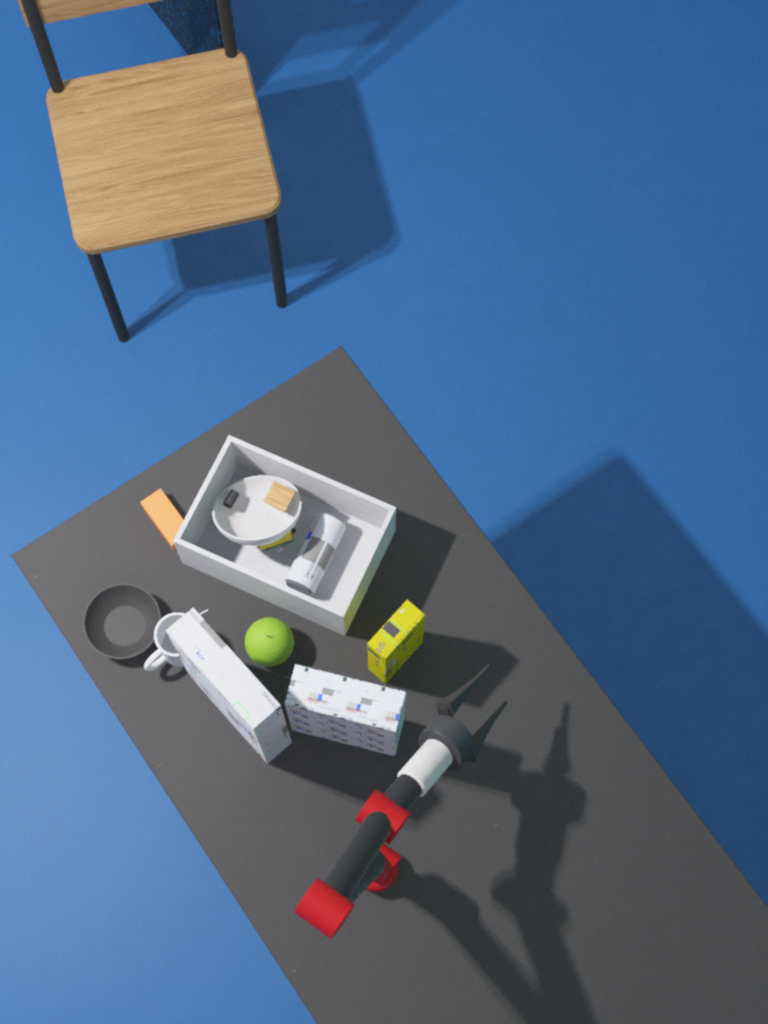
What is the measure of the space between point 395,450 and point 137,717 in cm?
62.4

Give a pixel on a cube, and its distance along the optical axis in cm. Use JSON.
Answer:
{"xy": [279, 496], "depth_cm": 249.5}

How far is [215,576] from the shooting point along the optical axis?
2563 millimetres

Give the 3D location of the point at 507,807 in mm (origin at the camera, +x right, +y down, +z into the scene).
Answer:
(196, 469, 2450)

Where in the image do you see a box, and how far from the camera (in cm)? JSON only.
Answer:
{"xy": [230, 685], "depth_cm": 221.9}

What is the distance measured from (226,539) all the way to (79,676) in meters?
0.92

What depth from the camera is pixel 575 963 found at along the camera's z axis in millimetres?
2373

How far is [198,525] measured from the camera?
100.37 inches

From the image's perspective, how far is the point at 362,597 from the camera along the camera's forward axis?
255.2cm

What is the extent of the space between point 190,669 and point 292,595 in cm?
19.8

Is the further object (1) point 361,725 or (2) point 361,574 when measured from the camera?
(2) point 361,574

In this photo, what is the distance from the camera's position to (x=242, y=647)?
253.4 centimetres

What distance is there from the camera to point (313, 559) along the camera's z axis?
8.285 ft

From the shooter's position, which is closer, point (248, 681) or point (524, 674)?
point (248, 681)

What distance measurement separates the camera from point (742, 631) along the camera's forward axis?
133.86 inches

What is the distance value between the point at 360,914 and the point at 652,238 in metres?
1.96

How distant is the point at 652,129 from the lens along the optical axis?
3.81 meters

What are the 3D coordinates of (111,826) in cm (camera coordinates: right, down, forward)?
(-57.5, 66.4, 326.0)

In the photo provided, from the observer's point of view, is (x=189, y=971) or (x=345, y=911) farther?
(x=189, y=971)
